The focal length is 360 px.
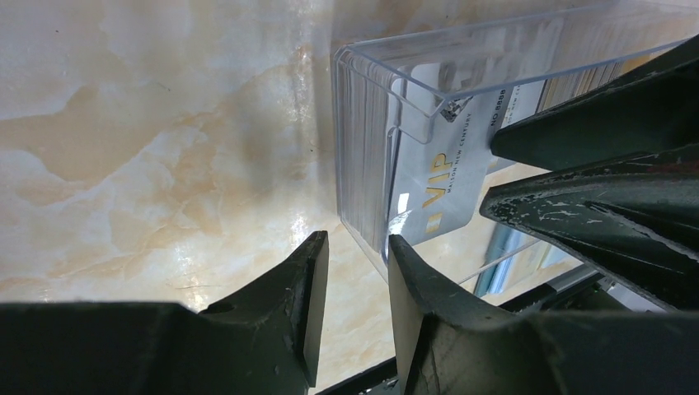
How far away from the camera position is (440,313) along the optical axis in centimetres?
6.9

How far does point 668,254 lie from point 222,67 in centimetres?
16.2

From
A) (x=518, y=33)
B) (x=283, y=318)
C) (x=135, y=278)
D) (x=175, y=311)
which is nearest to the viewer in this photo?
(x=175, y=311)

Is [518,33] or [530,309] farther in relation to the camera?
[530,309]

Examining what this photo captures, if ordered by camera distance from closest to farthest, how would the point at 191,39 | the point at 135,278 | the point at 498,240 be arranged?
1. the point at 191,39
2. the point at 135,278
3. the point at 498,240

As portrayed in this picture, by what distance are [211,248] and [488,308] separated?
12.6cm

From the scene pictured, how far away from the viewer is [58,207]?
0.393ft

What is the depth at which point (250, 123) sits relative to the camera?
13.8 cm

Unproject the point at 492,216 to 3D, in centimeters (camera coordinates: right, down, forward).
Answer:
(5.2, 0.7, 13.6)

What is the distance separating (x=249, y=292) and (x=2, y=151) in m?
0.089

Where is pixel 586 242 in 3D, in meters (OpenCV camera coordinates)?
(0.084, 0.016, 0.128)

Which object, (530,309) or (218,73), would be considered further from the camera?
(530,309)

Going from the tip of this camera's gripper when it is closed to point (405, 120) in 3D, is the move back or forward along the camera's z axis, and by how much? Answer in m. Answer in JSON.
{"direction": "back", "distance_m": 0.023}

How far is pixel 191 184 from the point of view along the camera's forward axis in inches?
5.46

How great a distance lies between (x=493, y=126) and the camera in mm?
154

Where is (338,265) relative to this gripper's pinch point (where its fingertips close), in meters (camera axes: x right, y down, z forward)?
(-0.010, 0.021, 0.063)

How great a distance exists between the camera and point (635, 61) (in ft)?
0.576

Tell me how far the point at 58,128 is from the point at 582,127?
0.182 meters

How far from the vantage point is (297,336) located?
8.1 cm

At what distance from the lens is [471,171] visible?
163mm

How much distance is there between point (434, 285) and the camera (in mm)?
90

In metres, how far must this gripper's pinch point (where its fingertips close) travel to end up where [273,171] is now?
0.047

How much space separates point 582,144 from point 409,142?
73 mm

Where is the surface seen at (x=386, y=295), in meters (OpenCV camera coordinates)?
(0.022, 0.072, 0.259)

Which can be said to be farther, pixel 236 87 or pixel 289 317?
pixel 236 87

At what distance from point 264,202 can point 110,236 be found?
0.060m

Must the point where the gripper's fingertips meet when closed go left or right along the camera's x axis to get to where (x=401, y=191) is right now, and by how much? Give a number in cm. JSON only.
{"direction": "right", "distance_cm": 1.9}
